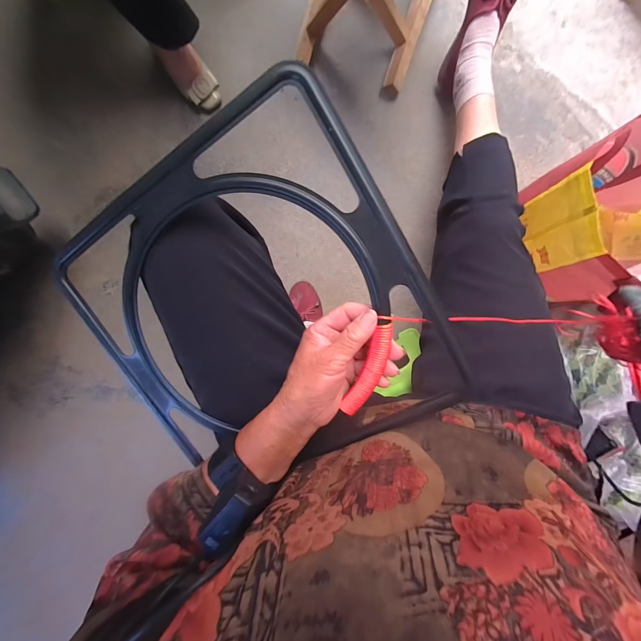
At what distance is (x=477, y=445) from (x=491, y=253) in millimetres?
292

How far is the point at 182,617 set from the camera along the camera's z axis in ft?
0.57

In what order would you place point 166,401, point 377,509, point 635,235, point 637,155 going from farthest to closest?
point 635,235 → point 637,155 → point 166,401 → point 377,509

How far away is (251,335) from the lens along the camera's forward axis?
308 mm

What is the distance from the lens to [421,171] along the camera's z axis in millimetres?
688

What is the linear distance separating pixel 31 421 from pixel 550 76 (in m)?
1.82

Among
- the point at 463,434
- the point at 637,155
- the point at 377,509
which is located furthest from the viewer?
the point at 637,155

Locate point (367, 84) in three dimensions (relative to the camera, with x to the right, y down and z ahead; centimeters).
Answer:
(11.6, -58.0, 70.3)

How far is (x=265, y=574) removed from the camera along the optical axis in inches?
7.24

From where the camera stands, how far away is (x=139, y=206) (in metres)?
0.27

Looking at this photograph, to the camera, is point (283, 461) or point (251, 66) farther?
point (251, 66)

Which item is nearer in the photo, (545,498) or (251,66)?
(545,498)

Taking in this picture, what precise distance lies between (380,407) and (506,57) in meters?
0.84

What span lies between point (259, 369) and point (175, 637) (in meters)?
0.20

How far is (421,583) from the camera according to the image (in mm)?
162

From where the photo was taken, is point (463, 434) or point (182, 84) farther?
point (182, 84)

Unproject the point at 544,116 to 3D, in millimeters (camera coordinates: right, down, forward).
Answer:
(498, -455, 638)

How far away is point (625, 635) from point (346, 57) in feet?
3.24

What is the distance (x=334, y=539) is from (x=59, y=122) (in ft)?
3.91

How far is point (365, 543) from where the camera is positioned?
188mm

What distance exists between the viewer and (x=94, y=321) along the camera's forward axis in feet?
1.03

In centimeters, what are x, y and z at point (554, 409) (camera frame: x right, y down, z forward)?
(26.0, 9.9, 31.7)

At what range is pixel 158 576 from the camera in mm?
238
